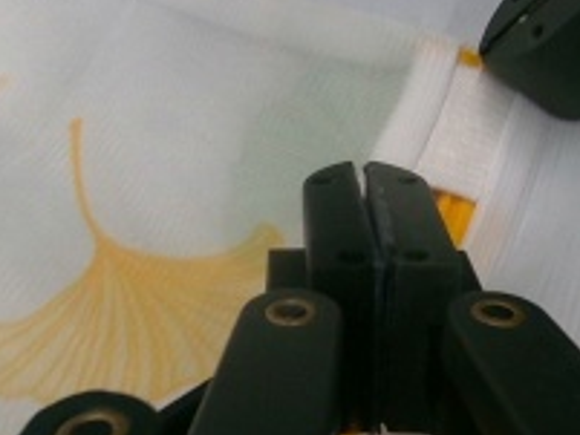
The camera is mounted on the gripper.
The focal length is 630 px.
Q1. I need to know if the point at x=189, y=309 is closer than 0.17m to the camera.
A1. yes

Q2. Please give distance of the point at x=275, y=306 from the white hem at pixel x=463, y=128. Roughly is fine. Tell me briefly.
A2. 0.07m

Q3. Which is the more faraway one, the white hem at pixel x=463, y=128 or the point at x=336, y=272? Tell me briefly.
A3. The white hem at pixel x=463, y=128 is further.

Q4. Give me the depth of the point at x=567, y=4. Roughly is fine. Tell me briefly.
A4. Depth: 0.10m.

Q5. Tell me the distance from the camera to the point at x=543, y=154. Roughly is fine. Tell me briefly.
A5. Its depth is about 0.11m.

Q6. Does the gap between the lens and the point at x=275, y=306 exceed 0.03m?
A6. yes

